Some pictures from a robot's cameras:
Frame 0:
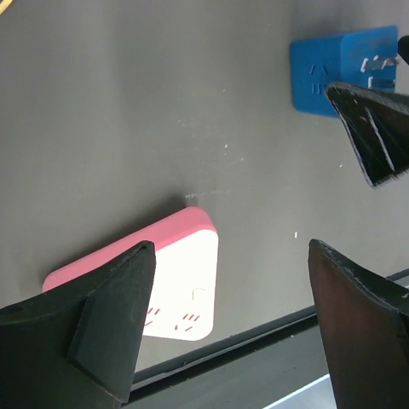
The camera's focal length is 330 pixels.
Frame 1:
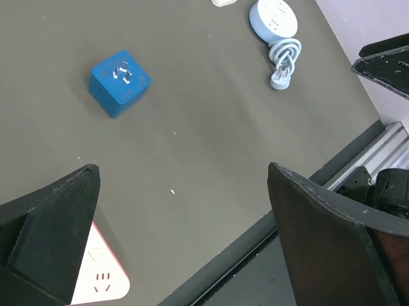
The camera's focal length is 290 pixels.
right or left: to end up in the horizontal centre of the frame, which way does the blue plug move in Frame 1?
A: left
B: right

B

